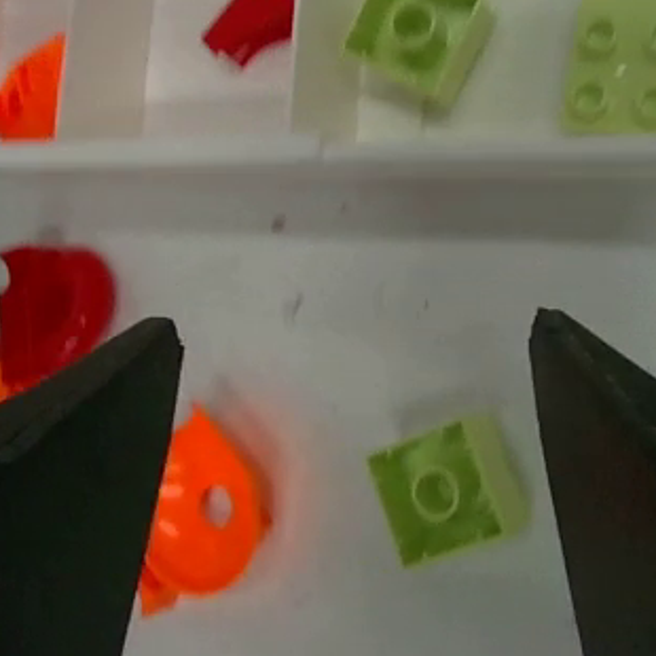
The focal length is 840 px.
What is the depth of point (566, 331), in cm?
13.2
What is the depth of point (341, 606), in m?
0.240
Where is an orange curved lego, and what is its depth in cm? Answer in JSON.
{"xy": [197, 555], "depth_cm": 24.5}
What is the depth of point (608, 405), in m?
0.101
